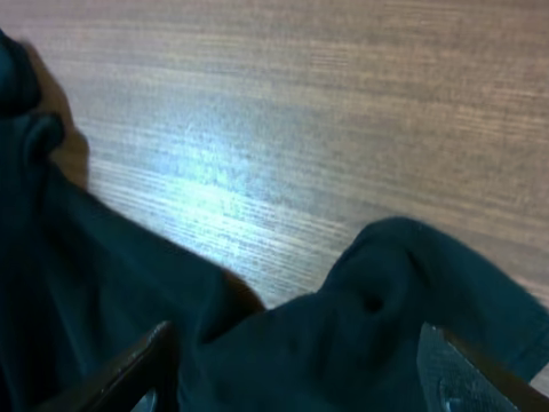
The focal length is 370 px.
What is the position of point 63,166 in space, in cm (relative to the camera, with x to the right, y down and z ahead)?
(-13.8, -2.6, 25.5)

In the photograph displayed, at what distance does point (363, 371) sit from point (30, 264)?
20.5 cm

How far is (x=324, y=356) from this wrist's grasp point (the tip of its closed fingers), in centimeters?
6.1

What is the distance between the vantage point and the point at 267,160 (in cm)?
19.4

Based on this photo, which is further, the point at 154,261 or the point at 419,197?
the point at 154,261

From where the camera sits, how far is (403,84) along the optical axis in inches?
6.82

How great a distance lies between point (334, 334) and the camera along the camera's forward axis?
148 mm

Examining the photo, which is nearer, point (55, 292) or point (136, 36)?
point (55, 292)

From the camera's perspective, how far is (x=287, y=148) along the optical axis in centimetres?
19.1

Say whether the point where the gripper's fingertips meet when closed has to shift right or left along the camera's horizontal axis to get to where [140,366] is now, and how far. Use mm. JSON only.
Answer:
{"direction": "left", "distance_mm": 34}

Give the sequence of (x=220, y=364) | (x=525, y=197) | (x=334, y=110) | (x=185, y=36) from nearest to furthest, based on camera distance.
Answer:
(x=525, y=197) → (x=220, y=364) → (x=334, y=110) → (x=185, y=36)

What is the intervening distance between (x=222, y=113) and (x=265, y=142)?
0.04 metres

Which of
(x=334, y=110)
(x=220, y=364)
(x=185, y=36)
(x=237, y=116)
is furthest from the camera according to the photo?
(x=185, y=36)

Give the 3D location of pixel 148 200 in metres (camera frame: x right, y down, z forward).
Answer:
(-0.072, -0.003, 0.220)

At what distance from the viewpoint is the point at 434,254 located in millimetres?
149

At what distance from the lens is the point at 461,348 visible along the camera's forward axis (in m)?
0.07

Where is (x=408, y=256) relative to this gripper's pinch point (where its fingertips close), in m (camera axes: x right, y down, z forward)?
(0.047, -0.014, 0.054)

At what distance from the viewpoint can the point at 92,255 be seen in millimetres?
223

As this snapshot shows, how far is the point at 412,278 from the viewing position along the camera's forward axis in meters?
0.14

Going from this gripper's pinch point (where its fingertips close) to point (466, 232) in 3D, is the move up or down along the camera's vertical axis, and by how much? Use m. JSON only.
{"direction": "up", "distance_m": 0.023}

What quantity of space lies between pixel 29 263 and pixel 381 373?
0.699ft

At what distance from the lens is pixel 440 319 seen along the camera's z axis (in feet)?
0.47

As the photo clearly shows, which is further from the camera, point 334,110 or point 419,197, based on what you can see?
point 334,110

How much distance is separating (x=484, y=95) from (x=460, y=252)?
2.80 inches

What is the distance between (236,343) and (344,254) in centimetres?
6.1

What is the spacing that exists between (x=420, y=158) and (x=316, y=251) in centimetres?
6.4

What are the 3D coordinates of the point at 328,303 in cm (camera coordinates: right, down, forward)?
(2.3, 4.0, 15.1)
